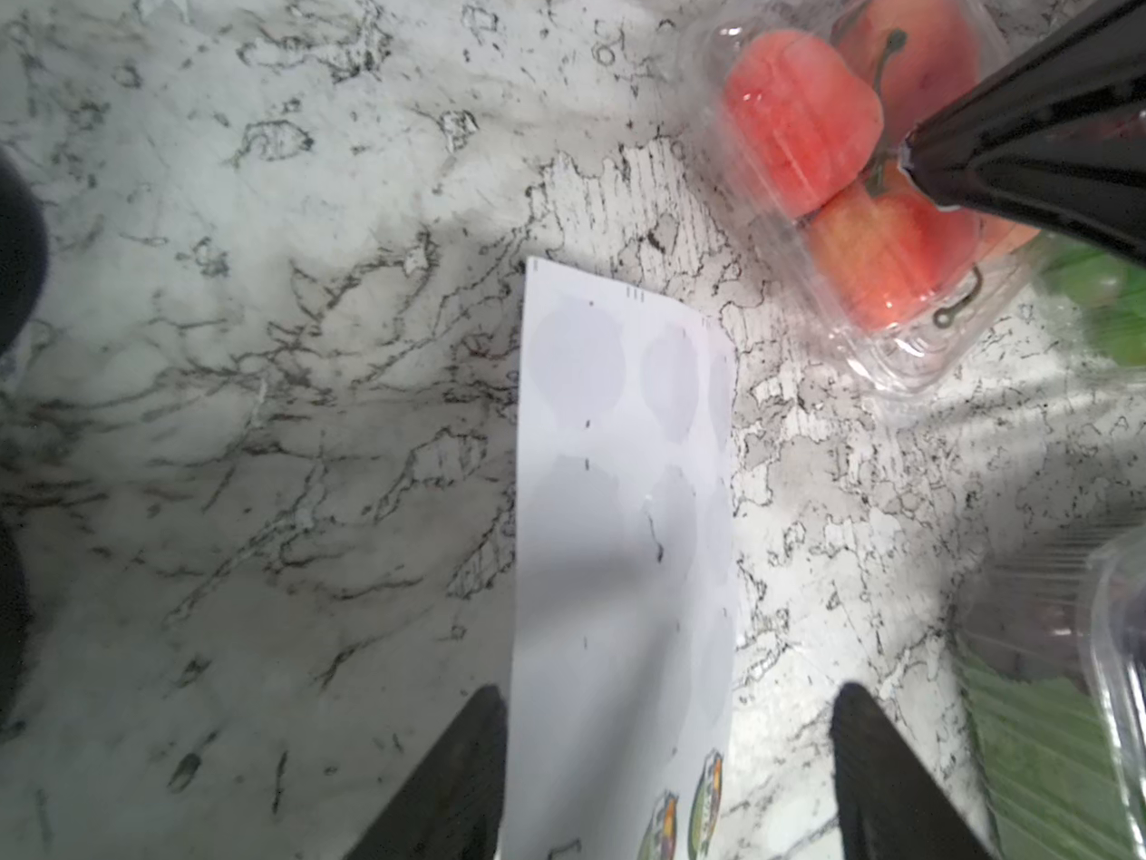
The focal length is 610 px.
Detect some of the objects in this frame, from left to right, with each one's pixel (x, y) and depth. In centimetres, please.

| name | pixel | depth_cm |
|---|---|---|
| red apple | [800, 123] | 13.8 |
| red apple | [887, 252] | 14.0 |
| red apple | [999, 236] | 15.5 |

